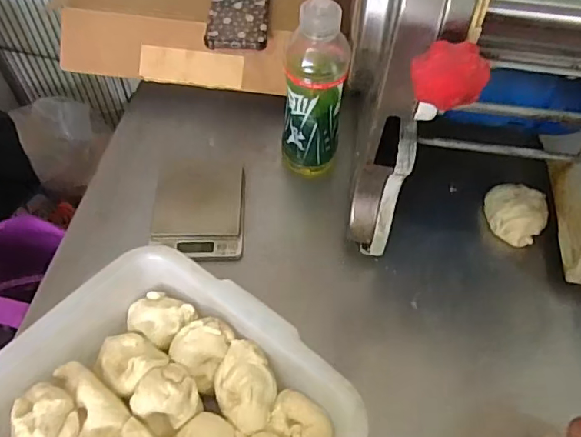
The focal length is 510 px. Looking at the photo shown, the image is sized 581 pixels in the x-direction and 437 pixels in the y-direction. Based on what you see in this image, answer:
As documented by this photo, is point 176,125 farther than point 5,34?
No

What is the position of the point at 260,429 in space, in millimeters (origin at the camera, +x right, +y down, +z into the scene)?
(-26, 181, 445)

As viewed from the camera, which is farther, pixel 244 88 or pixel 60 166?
pixel 60 166

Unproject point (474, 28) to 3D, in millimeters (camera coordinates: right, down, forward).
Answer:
(112, -116, 305)

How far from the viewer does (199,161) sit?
25.70 inches

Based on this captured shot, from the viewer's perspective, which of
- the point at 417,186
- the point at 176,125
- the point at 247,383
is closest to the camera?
the point at 247,383

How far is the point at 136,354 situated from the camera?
46.6 centimetres

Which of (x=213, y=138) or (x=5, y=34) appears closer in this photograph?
(x=213, y=138)

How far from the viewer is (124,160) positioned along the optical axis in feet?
2.15

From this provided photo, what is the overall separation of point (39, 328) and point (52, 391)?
53 mm

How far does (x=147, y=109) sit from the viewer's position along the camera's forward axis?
0.72m

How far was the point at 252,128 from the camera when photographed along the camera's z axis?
2.276ft

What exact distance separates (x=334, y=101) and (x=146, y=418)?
365 millimetres

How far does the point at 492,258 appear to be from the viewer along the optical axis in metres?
0.59

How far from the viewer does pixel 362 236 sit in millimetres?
541

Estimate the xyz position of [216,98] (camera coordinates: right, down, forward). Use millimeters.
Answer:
(-108, -174, 737)

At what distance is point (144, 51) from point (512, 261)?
21.19 inches

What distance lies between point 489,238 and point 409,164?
22.7 cm

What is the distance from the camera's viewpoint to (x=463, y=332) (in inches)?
21.85

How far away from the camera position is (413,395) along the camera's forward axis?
0.55 meters

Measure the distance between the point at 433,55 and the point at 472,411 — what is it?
39.5 cm

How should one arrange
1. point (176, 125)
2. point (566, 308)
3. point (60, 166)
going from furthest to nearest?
point (60, 166) > point (176, 125) > point (566, 308)

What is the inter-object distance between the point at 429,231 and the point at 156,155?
14.02 inches
